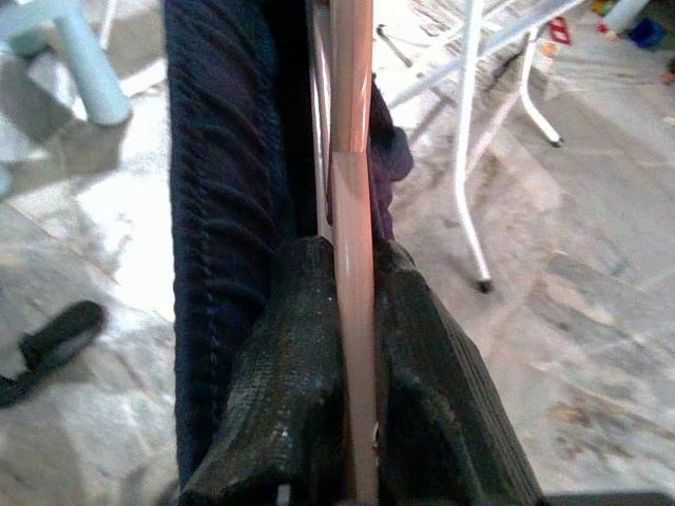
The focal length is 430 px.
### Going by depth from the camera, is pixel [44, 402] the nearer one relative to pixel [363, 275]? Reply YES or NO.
NO

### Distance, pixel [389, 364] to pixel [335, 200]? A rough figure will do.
Approx. 3 centimetres

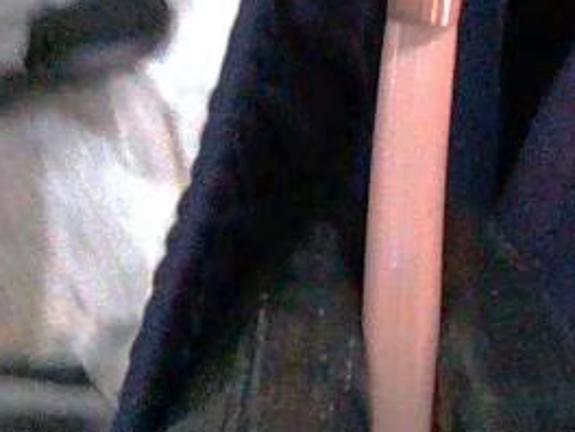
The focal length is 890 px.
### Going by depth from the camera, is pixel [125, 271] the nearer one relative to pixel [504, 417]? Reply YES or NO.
NO

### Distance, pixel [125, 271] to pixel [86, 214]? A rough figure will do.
Approx. 6 centimetres

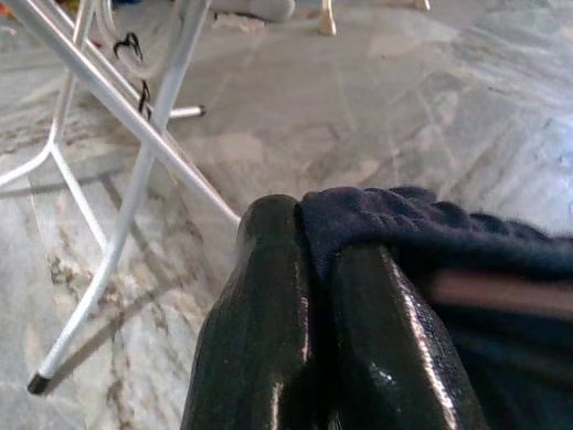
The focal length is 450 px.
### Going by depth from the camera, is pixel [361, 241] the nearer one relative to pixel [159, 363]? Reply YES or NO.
YES

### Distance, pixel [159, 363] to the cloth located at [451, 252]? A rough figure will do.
Approx. 79 centimetres

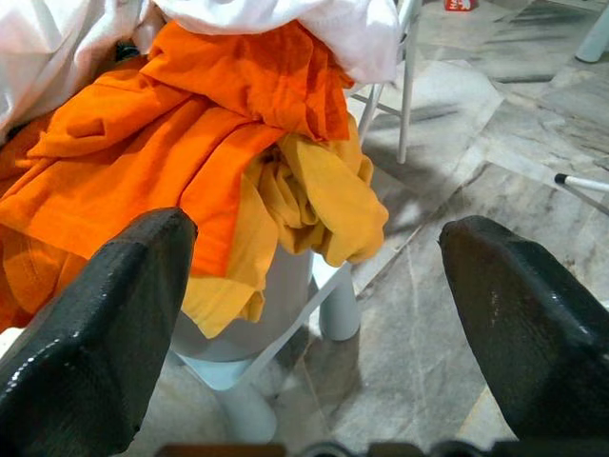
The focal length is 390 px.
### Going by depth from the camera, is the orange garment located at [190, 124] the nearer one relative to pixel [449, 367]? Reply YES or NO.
YES

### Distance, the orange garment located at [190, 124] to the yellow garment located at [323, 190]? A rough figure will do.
Approx. 10 centimetres

